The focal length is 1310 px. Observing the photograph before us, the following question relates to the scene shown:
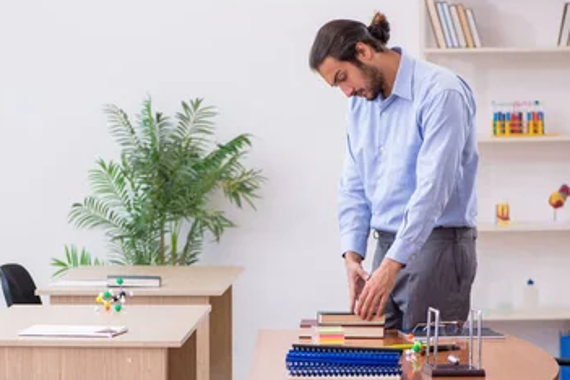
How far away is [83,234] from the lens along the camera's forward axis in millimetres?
7592

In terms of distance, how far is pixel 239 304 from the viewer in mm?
7577

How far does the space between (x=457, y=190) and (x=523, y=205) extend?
362 cm

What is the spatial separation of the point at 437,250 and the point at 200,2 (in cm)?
390

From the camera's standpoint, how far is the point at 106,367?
4092mm

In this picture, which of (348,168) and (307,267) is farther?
(307,267)

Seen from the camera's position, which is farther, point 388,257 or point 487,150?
point 487,150

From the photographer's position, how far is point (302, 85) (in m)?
7.56

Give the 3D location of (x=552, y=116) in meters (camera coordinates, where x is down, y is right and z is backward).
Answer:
(-0.42, 1.51, -7.51)

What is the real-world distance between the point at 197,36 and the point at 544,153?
2093 millimetres

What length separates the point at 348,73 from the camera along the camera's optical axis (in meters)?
3.93

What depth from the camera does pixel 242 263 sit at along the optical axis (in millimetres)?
7589

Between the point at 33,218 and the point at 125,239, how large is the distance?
2.10 ft

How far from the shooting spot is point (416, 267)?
399cm

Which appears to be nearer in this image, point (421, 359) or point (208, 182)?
point (421, 359)

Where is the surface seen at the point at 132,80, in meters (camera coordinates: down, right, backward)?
(-0.64, -0.89, -7.57)

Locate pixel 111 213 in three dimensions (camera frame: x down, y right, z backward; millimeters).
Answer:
(134, -987, -7386)

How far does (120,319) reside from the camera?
4523 millimetres

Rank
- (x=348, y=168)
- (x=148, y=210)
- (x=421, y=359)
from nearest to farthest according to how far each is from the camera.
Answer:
1. (x=421, y=359)
2. (x=348, y=168)
3. (x=148, y=210)

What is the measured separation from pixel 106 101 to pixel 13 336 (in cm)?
365

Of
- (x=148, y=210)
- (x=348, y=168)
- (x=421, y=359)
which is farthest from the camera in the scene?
(x=148, y=210)

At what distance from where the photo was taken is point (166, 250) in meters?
7.50

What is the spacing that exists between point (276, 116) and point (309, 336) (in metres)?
3.83
